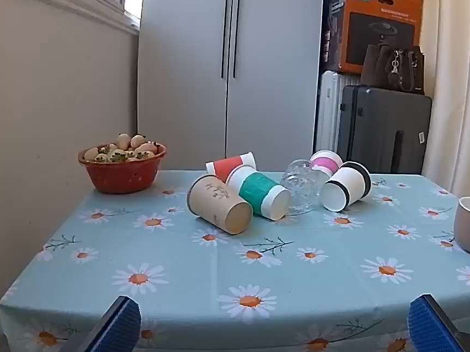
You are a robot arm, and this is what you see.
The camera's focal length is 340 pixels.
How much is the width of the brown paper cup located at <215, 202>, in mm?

59 mm.

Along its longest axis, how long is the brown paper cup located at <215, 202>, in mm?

105 mm.

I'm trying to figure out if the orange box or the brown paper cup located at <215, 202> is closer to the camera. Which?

The brown paper cup.

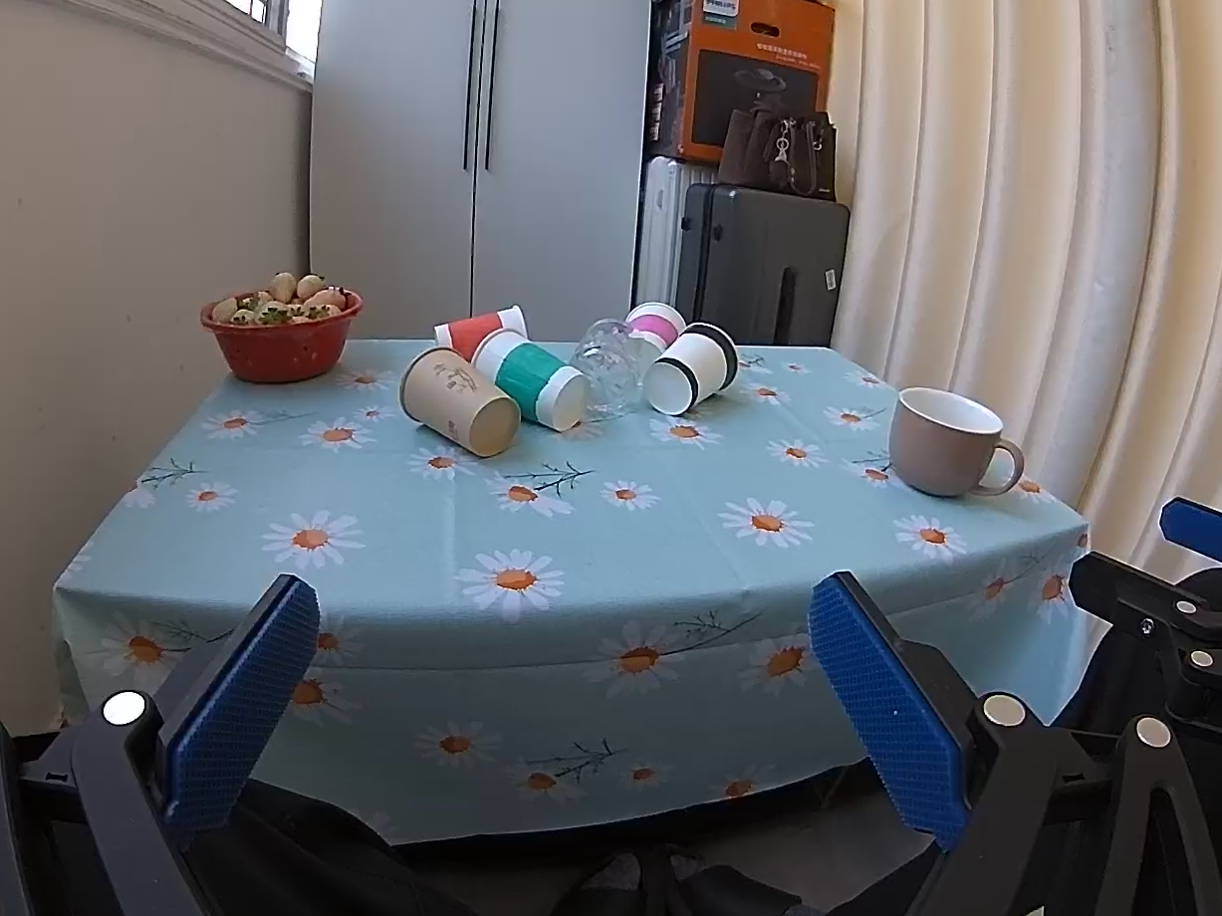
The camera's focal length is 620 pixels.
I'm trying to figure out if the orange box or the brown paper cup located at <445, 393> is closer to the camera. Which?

The brown paper cup.

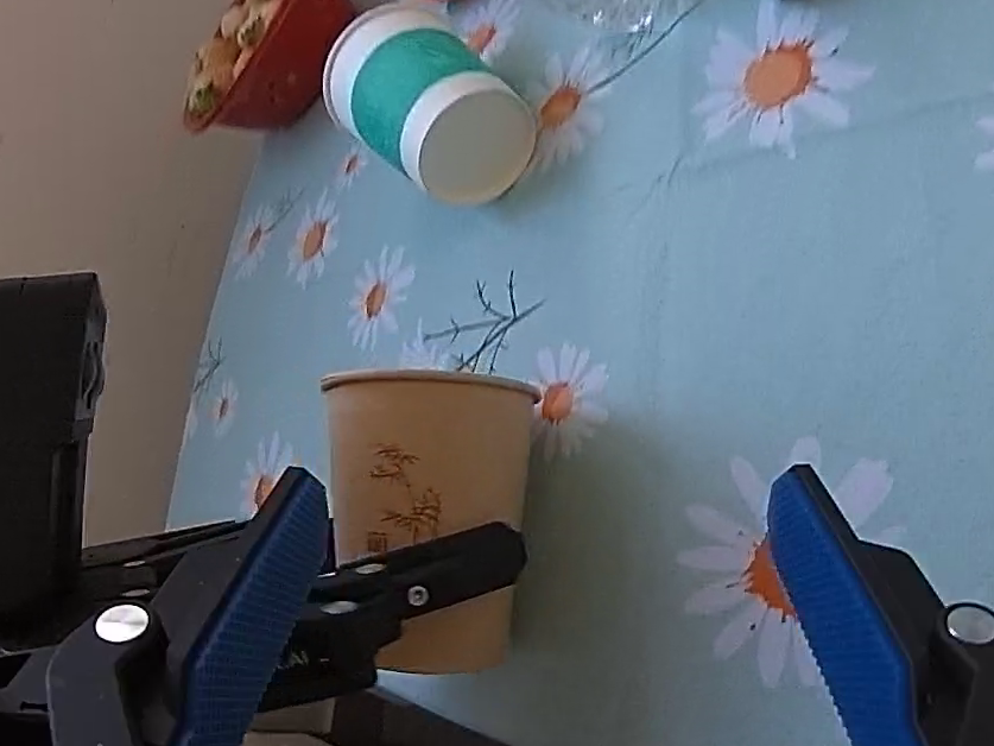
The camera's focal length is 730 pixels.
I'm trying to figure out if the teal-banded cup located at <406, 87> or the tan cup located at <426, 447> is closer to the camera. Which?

The tan cup.

